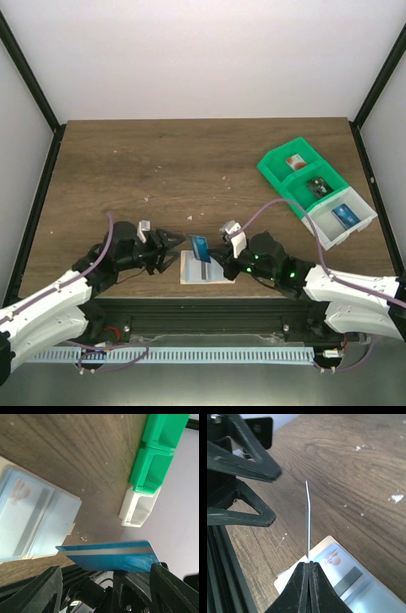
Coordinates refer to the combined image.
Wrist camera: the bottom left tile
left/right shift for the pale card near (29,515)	84 mm to the left
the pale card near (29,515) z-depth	177 mm
